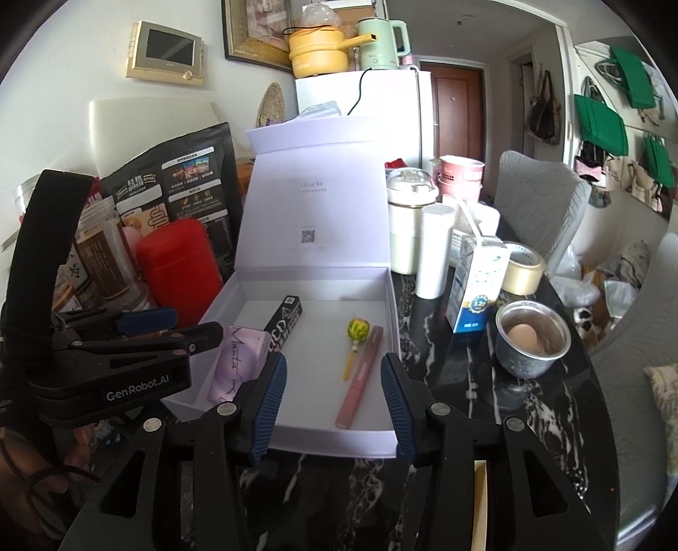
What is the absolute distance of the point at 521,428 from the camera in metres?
0.06

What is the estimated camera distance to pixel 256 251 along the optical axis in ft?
1.20

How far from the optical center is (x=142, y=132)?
333 mm

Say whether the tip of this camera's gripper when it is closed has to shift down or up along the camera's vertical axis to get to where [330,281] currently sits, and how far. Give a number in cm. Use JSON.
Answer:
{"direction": "up", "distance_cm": 4.8}

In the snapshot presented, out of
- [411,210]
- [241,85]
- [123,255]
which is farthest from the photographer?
[241,85]

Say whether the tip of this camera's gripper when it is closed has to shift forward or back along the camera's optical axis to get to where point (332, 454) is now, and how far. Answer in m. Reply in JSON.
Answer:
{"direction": "forward", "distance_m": 0.070}

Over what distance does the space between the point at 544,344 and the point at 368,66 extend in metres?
1.01

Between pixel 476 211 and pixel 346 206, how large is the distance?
21.6 centimetres

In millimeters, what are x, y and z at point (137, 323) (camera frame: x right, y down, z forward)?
(-150, 26, 158)

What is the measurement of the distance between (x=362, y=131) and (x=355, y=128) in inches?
0.52

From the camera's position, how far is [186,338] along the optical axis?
0.14 m

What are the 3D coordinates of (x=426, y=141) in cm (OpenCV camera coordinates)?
(34.4, -54.9, 81.3)

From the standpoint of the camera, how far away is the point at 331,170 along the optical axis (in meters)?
0.38

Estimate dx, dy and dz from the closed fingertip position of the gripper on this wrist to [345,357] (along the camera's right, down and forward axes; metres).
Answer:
(0.013, 0.041, 0.163)

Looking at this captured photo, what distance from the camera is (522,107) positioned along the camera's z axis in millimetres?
1739

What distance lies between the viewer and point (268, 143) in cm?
39.5

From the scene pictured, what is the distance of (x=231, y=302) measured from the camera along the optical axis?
34.8 centimetres

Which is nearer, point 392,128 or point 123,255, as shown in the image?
point 123,255

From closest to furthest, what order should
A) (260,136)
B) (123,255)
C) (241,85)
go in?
(123,255) < (260,136) < (241,85)

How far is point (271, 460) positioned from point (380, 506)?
0.11 metres

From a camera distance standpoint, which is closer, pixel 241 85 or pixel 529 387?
pixel 529 387

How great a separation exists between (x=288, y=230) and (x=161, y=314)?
22.7 centimetres

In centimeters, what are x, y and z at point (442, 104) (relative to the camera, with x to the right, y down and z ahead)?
(150.5, -255.5, 270.0)

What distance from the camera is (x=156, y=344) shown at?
0.11 metres

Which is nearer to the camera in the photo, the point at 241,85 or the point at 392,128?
the point at 241,85

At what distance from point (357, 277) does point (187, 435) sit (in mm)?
302

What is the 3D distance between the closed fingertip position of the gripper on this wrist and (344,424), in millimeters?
124
